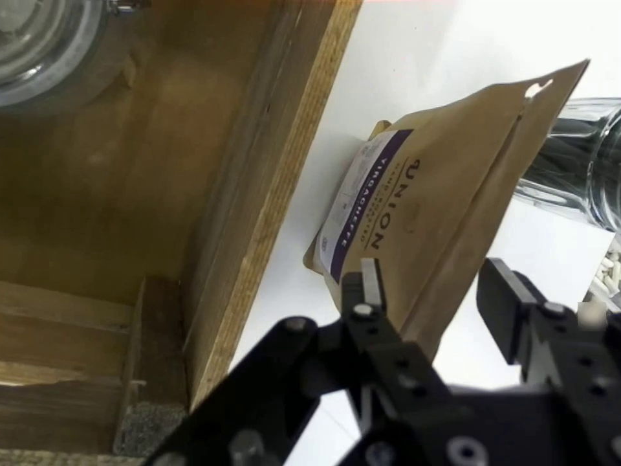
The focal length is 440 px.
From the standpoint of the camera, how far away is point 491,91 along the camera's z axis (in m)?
0.18

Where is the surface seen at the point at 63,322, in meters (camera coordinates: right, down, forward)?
(-0.133, 0.049, 0.250)

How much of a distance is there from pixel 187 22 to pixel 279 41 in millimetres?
73

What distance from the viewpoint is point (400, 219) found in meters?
0.20

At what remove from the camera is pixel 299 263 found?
0.33 metres

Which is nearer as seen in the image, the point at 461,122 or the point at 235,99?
the point at 461,122

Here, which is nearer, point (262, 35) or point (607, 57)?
point (262, 35)

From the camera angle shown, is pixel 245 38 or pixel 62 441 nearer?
pixel 62 441

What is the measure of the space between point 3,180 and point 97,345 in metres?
0.11

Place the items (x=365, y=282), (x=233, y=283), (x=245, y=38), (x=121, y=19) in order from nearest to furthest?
(x=365, y=282) → (x=233, y=283) → (x=121, y=19) → (x=245, y=38)

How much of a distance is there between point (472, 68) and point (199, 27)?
20.0 cm

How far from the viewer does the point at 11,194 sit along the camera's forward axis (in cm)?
26.2

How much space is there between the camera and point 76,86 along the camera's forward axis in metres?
0.20

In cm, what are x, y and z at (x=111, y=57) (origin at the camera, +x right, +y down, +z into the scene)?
(-9.3, -8.2, 21.5)

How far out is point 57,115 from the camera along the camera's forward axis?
0.26m

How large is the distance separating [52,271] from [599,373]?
288mm

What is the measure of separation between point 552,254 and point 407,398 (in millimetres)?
390

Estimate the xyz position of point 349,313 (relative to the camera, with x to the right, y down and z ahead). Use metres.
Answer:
(0.011, 0.023, 0.124)

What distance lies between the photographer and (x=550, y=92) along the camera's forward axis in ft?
0.48

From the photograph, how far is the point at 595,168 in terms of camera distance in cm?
22.6

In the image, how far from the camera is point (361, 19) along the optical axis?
296 mm

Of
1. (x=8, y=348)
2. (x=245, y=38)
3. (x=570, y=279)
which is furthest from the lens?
(x=570, y=279)

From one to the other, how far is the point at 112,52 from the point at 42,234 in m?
0.12
